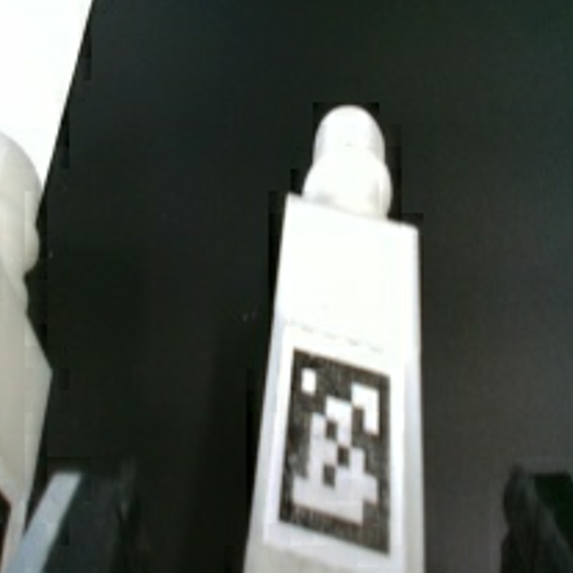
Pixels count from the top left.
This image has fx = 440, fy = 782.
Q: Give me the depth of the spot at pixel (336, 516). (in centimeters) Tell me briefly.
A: Roughly 7.5 centimeters from the viewpoint.
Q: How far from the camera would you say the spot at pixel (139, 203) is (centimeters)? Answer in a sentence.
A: It's 13.4 centimeters away.
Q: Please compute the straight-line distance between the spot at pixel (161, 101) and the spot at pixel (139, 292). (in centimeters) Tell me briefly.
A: Approximately 4.4 centimeters.
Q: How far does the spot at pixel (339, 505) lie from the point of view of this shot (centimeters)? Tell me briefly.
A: About 7.6 centimeters.
